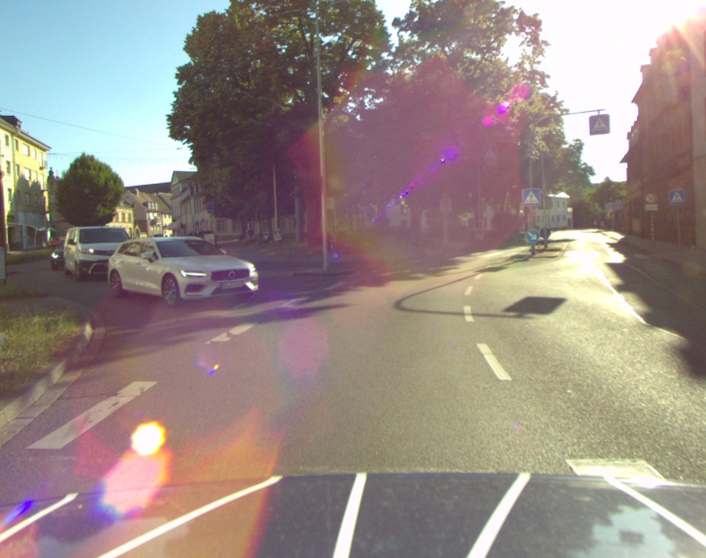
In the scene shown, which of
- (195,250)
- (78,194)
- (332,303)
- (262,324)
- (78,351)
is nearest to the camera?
(78,351)

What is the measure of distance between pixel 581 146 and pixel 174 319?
5483 cm

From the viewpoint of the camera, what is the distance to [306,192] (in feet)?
83.5

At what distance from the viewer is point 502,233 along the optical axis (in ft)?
163

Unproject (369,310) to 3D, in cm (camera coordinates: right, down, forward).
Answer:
(32, 61, 978)

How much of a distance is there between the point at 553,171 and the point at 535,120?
24.7 metres

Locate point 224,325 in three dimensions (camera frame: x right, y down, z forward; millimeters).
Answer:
(-2286, 793, 8741)

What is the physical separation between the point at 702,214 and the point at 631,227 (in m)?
31.1

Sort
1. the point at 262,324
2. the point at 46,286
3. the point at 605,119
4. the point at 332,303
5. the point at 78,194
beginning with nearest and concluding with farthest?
the point at 262,324 → the point at 332,303 → the point at 46,286 → the point at 605,119 → the point at 78,194

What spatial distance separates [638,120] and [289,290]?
4127 centimetres

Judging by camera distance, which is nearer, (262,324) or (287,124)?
(262,324)

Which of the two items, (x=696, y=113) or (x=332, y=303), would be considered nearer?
(x=332, y=303)

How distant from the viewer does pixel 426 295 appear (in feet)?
39.4

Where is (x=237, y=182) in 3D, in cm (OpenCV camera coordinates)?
(-905, -761, 3746)

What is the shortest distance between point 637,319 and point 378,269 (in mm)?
10890

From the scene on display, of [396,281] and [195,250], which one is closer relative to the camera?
[195,250]

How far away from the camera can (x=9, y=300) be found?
1184 centimetres

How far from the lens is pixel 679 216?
2799 cm

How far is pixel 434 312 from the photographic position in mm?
9686

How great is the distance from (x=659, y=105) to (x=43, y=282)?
36.8 metres

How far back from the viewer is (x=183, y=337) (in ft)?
25.4

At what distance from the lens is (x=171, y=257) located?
12429 mm

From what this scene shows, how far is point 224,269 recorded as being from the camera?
10.0 m
